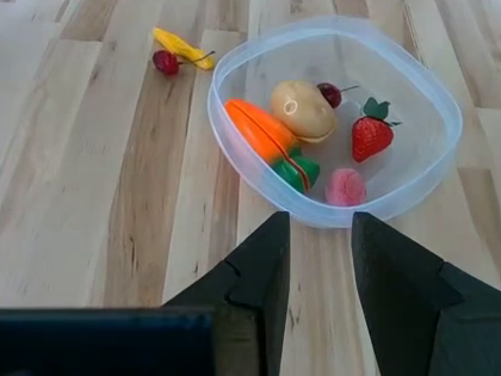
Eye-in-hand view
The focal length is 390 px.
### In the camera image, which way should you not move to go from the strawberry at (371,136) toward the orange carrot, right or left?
right

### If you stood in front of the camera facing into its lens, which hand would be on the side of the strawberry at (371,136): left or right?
left

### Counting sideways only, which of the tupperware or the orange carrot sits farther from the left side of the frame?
the tupperware

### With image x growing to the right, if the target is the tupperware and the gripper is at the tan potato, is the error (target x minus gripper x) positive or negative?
positive

